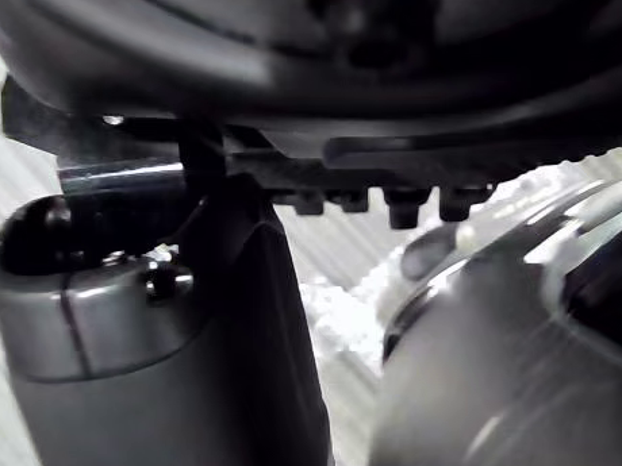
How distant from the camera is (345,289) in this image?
0.602m

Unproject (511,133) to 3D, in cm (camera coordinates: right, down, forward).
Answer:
(2.7, -1.4, 5.4)

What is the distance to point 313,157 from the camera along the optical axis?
0.065 m

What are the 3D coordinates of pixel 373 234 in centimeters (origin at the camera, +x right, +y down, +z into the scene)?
(9.1, 0.3, 58.1)

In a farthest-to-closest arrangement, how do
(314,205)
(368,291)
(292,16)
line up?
(368,291) → (314,205) → (292,16)

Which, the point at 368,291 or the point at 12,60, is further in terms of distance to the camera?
the point at 368,291

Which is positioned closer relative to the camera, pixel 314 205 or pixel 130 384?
pixel 130 384

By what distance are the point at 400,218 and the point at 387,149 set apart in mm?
53

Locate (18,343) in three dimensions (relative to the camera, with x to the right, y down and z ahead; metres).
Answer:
(-0.032, 0.012, 0.047)

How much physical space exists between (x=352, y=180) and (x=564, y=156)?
36 millimetres

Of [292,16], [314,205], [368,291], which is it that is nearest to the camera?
[292,16]

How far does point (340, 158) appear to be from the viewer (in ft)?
0.214

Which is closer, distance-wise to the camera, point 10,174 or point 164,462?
point 164,462

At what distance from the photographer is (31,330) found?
4.6cm

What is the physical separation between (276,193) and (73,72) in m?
0.036

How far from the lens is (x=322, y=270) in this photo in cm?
60.4

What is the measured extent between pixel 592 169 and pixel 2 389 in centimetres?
105.2

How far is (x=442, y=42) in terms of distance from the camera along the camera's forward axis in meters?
0.047

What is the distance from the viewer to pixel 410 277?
0.579m

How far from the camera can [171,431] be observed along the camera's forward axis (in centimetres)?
5.0

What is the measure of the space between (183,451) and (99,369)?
0.015 meters

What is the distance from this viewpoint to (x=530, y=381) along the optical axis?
0.145 meters

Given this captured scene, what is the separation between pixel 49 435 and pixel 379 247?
21.62 inches
